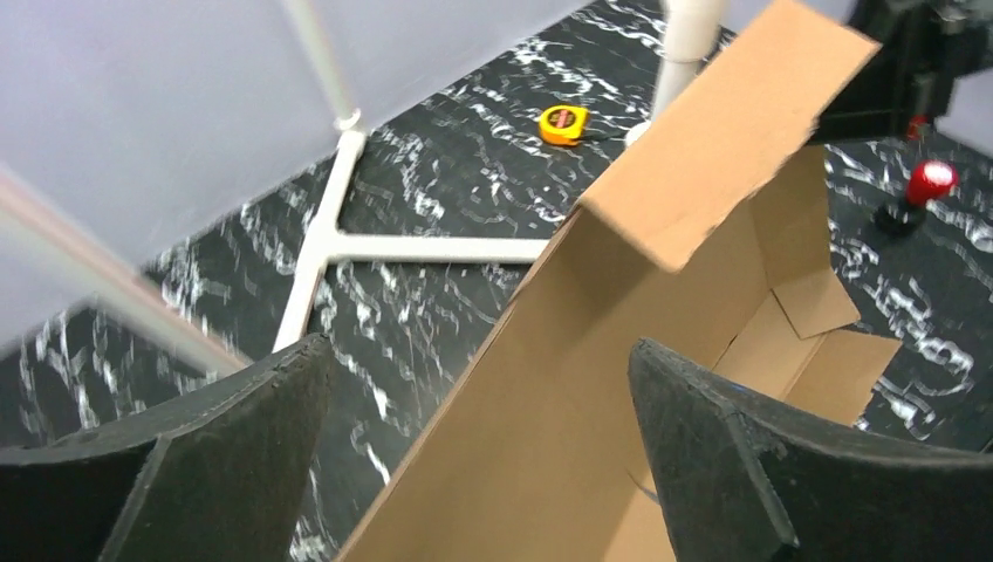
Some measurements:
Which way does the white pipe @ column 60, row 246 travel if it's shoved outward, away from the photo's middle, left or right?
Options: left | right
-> left
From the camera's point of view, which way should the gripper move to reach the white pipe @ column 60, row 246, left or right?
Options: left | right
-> left
